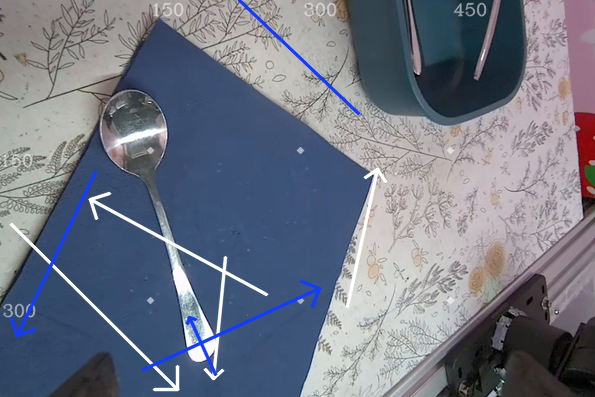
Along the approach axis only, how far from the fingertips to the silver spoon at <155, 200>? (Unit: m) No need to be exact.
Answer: 0.14 m
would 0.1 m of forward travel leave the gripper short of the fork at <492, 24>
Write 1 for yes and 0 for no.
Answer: 1
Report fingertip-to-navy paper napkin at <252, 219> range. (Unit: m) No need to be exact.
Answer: 0.19 m
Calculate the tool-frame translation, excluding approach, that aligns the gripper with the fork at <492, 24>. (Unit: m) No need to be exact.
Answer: right 0.17 m; up 0.02 m
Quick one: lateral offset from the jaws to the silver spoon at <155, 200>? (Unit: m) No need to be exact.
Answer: left 0.09 m
